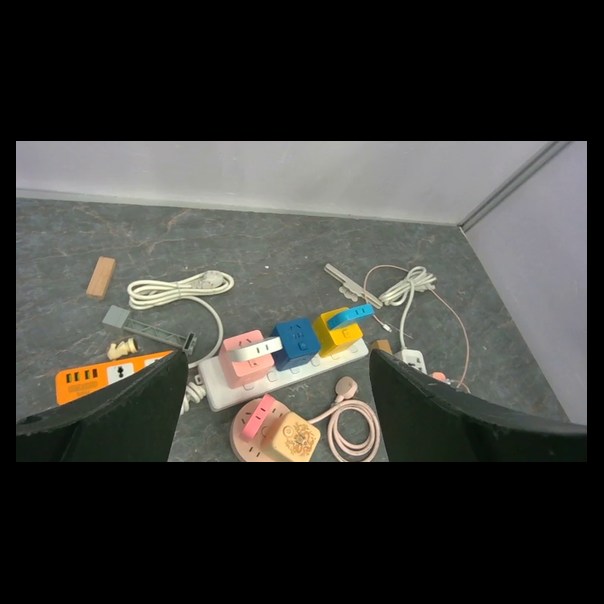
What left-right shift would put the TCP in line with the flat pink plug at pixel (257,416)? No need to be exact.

Left 1 inch.

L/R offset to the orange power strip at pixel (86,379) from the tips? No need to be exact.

Left 10 inches.

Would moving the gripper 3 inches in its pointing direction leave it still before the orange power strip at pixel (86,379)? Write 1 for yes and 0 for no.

1

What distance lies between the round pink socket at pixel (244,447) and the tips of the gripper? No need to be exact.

14 inches.

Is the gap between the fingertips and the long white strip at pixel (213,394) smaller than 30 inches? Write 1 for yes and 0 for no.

1

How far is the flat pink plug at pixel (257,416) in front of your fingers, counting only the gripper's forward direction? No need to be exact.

3 inches.

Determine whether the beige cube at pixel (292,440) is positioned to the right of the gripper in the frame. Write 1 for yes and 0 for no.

1

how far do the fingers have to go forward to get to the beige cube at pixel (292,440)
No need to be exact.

2 inches.

